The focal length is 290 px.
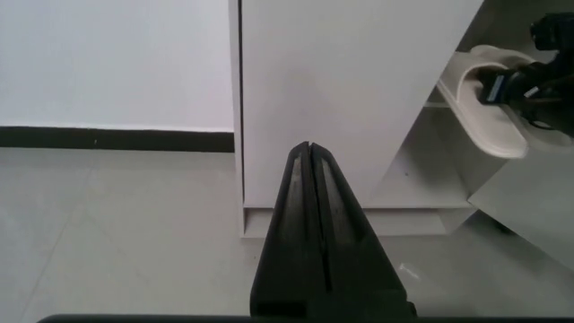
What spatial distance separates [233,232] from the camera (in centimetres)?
72.4

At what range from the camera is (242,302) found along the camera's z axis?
0.63 meters

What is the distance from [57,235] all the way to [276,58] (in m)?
0.68

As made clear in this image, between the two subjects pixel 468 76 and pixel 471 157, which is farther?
pixel 471 157

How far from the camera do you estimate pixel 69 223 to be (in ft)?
2.28

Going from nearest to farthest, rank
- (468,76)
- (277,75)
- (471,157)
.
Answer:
(277,75) → (468,76) → (471,157)

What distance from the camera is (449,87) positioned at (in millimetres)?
449

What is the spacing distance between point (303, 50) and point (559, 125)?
0.33 m

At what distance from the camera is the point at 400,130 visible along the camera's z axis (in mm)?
462

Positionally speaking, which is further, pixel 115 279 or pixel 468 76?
pixel 115 279

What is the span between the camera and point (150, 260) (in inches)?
26.09

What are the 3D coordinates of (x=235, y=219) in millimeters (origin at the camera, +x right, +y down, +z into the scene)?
(-123, 137, 746)

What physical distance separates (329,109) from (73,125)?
71.9 cm

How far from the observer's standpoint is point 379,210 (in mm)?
776

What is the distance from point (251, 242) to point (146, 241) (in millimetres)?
247

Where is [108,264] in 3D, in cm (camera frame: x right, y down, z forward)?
(-39.3, 22.1, 64.8)

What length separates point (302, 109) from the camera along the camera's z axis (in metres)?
0.42

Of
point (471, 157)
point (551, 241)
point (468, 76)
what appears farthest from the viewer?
point (471, 157)

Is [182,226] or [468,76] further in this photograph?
[182,226]

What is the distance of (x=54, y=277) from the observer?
62.1 cm

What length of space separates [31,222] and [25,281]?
0.468 ft

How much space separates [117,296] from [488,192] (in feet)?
2.74

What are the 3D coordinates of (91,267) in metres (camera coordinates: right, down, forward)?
(-0.427, 0.226, 0.641)
